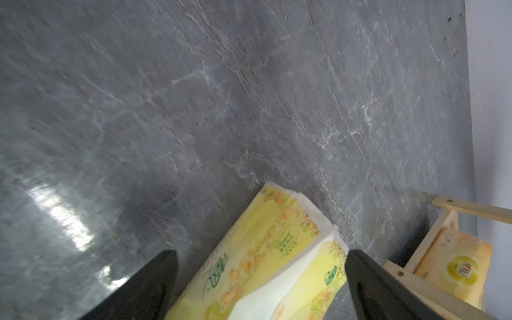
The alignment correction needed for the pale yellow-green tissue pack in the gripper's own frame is 0.7 cm to the right and 1.0 cm down.
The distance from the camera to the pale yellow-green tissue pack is 9.9 cm.
